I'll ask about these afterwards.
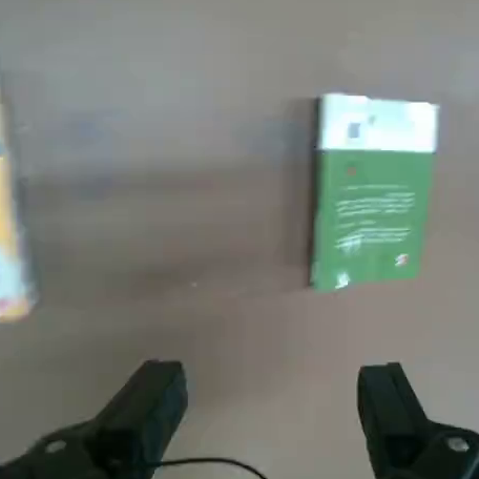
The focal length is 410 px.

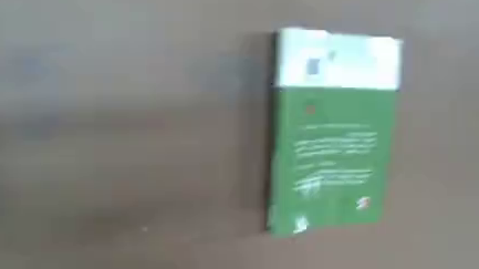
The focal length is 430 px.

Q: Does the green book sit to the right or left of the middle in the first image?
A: right
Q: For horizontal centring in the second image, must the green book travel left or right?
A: left
